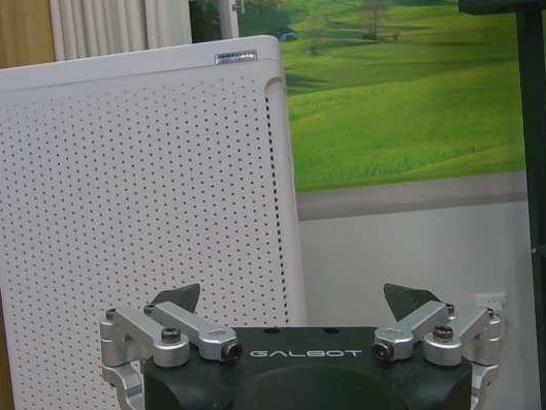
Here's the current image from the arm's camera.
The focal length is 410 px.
- the point at column 119, row 193 depth from viewpoint: 69 centimetres.
- distance from camera to the point at column 506, row 17: 109 centimetres.
- 3D dist the point at column 321, row 303 to the point at column 411, row 154: 50 centimetres.
- range the point at column 216, row 32 to the point at column 385, row 262: 83 centimetres.
- farther from lens, the point at column 249, row 305 or the point at column 411, row 154: The point at column 411, row 154.
- measured depth of the point at column 321, row 303: 120 centimetres.
- the point at column 249, row 305 to the point at column 506, row 17 dist: 104 centimetres.
- the point at column 216, row 32 camera distance: 117 centimetres.
